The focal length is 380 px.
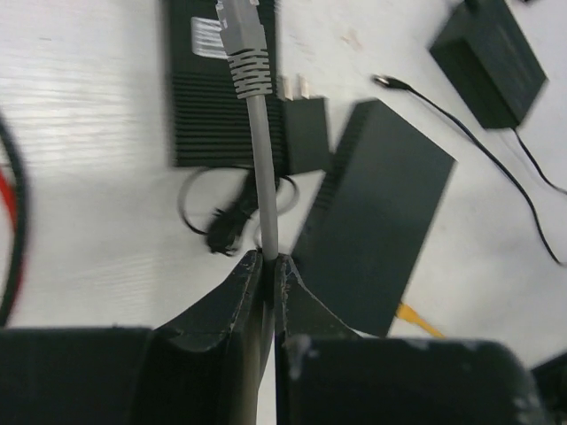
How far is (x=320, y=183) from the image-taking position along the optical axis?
28.5 centimetres

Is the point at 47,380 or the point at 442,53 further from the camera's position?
the point at 442,53

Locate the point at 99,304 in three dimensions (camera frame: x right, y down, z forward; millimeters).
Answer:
(-109, 54, 225)

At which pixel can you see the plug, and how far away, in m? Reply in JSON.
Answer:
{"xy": [239, 27], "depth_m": 0.116}

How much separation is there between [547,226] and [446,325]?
0.180 m

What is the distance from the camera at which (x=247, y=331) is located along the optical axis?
8.7 cm

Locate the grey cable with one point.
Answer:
[264,177]

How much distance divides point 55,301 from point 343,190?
19.0 cm

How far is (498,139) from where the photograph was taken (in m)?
0.376

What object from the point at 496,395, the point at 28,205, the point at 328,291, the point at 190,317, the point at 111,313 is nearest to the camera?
the point at 496,395

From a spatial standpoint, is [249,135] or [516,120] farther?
[516,120]

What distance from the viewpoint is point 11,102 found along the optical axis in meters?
0.195

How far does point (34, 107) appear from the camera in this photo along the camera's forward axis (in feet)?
0.654

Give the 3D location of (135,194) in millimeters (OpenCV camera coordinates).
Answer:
(-88, -11, 227)

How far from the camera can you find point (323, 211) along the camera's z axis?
266mm

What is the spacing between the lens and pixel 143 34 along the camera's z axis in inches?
8.64

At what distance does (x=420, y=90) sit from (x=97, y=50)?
0.244 meters

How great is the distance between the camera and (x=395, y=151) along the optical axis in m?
0.284

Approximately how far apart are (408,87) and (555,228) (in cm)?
28.4

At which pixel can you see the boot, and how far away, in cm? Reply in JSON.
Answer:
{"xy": [251, 75], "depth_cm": 12.1}
